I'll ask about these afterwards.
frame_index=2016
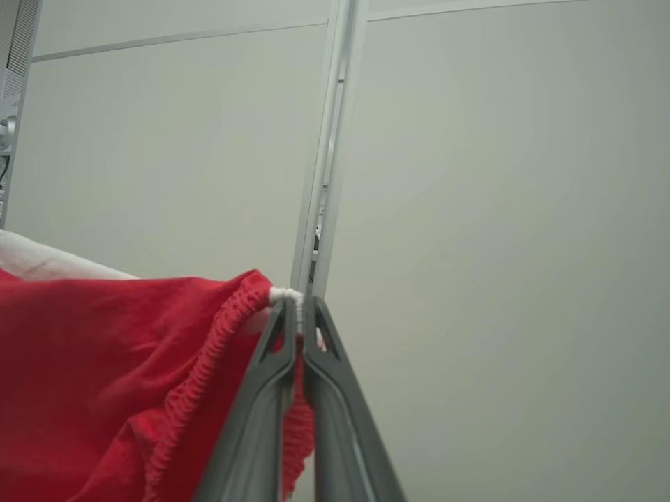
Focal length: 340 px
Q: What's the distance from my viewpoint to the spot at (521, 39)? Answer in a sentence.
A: The camera depth at the spot at (521, 39) is 69.1 cm.
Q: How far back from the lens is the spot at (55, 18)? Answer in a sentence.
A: The spot at (55, 18) is at a depth of 108.8 cm.
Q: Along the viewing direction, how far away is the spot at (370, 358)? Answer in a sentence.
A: In camera coordinates, the spot at (370, 358) has a depth of 65.9 cm.
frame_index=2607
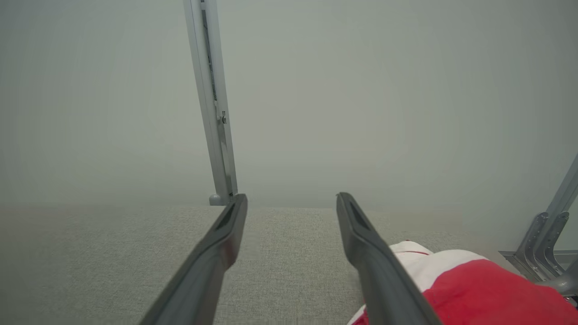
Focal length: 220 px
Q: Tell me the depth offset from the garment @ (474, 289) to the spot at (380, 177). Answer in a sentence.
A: Measured from the camera, the spot at (380, 177) sits behind the garment @ (474, 289) by 48.4 cm.
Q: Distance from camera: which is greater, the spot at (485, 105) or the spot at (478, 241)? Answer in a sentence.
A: As for the spot at (485, 105) and the spot at (478, 241), the farther away is the spot at (485, 105).
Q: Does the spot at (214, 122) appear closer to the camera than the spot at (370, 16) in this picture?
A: no
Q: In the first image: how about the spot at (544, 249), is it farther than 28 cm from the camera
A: yes
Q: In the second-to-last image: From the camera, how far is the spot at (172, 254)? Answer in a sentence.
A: The image puts the spot at (172, 254) at a depth of 80.9 cm.
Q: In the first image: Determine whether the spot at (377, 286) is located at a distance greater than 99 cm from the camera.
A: no
